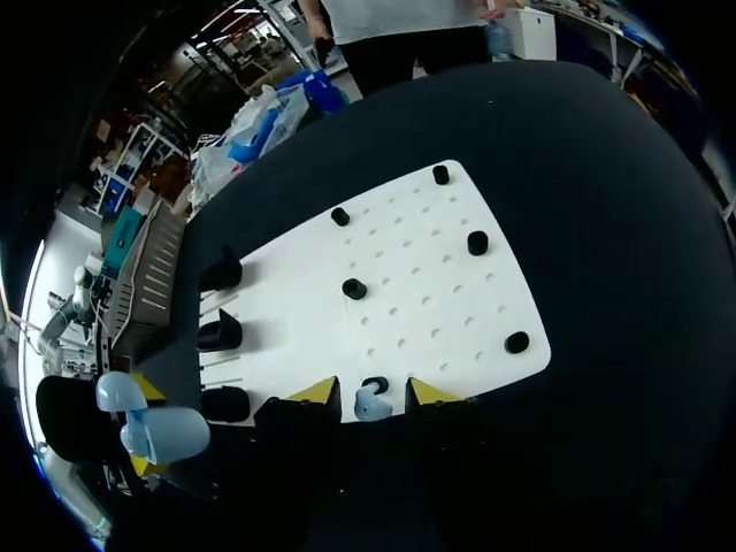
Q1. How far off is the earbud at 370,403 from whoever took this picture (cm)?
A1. 11.3 centimeters

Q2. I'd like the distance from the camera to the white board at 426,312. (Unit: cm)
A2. 13.8 centimeters

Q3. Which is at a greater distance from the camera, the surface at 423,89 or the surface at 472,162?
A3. the surface at 423,89

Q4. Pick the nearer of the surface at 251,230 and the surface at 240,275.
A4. the surface at 240,275

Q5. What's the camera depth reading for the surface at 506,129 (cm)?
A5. 16.1 centimeters

